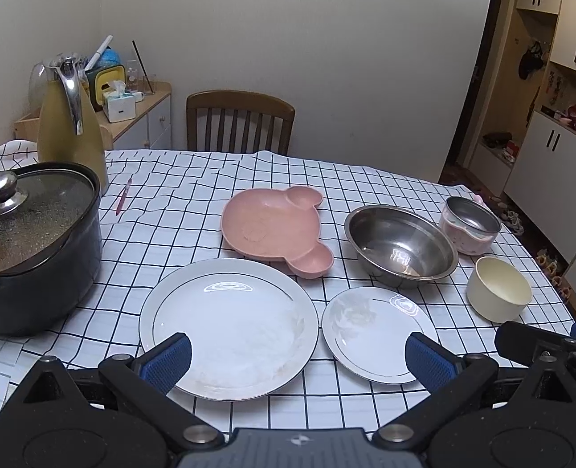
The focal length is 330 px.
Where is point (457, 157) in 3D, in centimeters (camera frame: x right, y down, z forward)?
(173.4, -81.6, 307.1)

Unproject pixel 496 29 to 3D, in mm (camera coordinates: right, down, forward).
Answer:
(1913, -1975, 2236)

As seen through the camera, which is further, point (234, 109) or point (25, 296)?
point (234, 109)

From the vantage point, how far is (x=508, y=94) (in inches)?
96.56

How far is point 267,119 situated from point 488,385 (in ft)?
4.315

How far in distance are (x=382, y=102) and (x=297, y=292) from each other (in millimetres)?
1161

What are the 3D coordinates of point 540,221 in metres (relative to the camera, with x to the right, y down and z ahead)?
(1.873, -0.128, 1.969)

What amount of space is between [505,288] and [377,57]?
107.5cm

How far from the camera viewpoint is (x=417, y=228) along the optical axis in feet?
1.801

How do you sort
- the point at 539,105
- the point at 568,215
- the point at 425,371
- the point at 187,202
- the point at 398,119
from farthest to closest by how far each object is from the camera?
1. the point at 539,105
2. the point at 568,215
3. the point at 398,119
4. the point at 187,202
5. the point at 425,371

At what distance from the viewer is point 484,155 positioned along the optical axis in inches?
106.46

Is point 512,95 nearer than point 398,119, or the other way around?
point 398,119

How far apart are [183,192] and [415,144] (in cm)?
117.0

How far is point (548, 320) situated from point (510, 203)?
2.448 m

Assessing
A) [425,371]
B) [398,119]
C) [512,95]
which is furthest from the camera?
[512,95]

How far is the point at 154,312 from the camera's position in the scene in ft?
1.159

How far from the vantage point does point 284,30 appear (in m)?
1.113

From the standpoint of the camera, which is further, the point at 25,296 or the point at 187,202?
the point at 187,202

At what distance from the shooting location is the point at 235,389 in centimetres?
30.2

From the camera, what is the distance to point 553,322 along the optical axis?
44.0cm

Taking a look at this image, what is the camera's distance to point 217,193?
0.624 metres

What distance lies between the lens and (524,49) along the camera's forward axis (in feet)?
7.099

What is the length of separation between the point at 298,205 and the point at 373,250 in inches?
6.16
